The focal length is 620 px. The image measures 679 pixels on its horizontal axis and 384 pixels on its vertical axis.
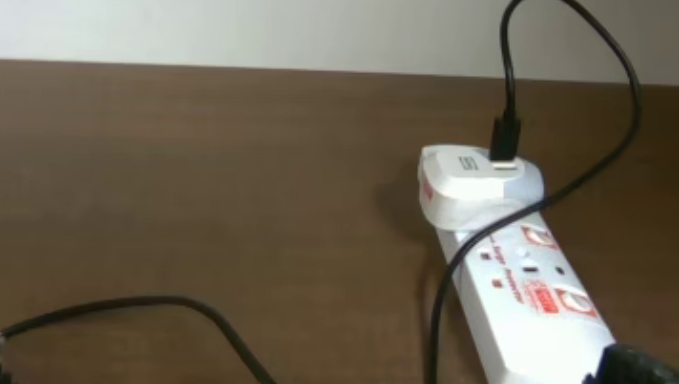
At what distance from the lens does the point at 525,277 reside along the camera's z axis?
0.346 metres

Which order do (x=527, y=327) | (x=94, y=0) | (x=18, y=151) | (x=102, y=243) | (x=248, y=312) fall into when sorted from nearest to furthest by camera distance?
(x=527, y=327) < (x=248, y=312) < (x=102, y=243) < (x=18, y=151) < (x=94, y=0)

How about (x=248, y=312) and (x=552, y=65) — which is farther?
(x=552, y=65)

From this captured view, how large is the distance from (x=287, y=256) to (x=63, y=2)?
0.355 meters

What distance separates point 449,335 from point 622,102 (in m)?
0.398

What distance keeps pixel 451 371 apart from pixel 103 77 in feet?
1.361

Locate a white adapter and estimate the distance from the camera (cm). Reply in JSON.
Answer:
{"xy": [479, 180], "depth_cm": 36.4}

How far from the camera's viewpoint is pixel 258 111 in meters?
0.534

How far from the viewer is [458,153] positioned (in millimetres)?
383

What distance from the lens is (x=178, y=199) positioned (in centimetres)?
41.5

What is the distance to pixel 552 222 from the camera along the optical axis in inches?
17.38

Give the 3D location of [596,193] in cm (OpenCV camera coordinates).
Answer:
(19.2, 0.0, 48.0)

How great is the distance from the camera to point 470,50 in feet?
2.045

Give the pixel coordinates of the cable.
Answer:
(258, 371)

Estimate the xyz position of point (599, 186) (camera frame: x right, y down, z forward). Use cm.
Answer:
(19.9, -0.5, 48.8)

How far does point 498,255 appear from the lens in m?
0.359

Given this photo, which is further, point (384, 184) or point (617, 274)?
point (384, 184)

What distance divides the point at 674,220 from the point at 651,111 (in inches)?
7.83

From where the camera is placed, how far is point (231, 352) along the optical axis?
31.4cm
